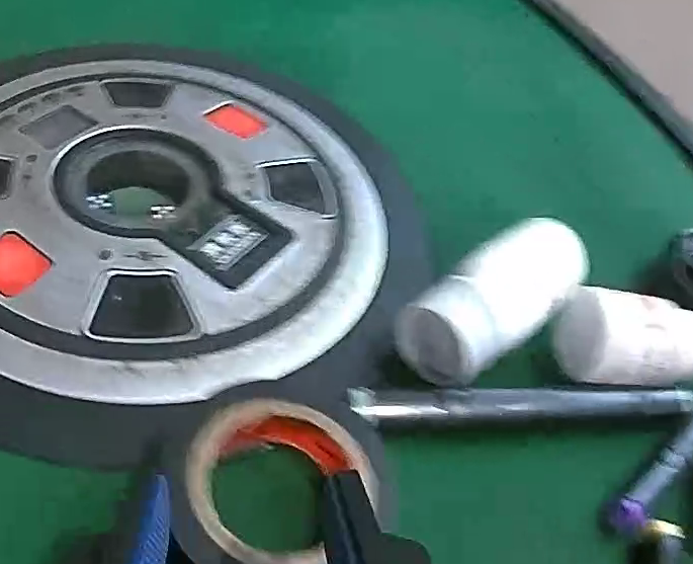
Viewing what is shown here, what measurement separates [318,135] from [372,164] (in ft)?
0.094

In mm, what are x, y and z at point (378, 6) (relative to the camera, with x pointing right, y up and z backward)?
(30, 203, -429)

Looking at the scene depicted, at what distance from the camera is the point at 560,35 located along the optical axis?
524 mm

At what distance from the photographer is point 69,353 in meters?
0.170

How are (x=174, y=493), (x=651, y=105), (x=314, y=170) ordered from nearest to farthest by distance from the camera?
1. (x=174, y=493)
2. (x=314, y=170)
3. (x=651, y=105)

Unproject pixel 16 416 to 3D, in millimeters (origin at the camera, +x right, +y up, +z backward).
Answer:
(-91, -37, -152)

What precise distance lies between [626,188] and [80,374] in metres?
0.322

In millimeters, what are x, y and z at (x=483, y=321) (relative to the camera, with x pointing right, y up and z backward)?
(43, -12, -193)

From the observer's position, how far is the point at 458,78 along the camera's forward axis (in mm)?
377

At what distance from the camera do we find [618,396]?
0.680 ft

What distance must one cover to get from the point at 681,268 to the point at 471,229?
0.104m

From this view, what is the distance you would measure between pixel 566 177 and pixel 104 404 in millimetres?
273

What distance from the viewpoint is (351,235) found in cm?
24.2

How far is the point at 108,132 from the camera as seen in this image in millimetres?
243

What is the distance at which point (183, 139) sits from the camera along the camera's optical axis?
25.3cm

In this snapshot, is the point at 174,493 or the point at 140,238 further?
the point at 140,238

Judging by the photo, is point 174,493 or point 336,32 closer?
point 174,493

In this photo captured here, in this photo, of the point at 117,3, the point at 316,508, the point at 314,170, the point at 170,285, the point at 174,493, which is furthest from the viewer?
the point at 117,3

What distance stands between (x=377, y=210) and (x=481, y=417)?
0.344 feet

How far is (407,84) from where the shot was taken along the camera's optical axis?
1.143ft

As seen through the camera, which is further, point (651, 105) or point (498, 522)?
point (651, 105)

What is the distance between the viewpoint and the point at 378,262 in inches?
9.32

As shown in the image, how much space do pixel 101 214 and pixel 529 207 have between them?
0.656 feet
